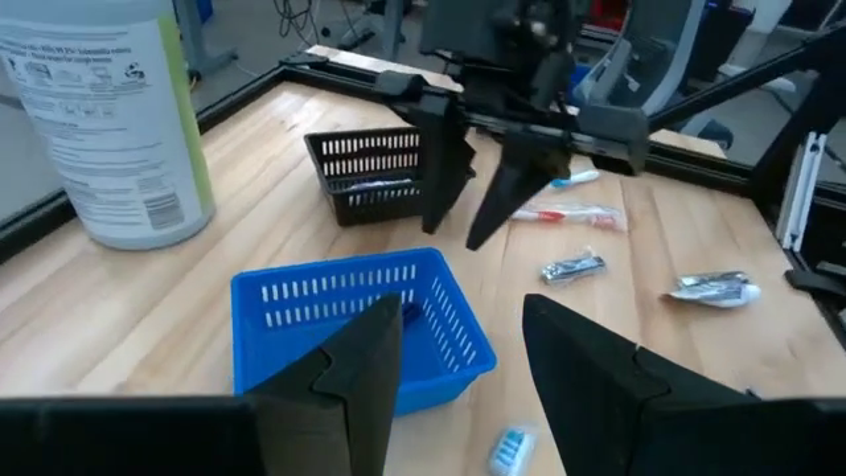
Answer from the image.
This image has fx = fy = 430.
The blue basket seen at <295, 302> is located 23.9 cm from the end effector's fingertips.
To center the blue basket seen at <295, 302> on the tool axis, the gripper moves 10.9 cm left and 9.6 cm down.
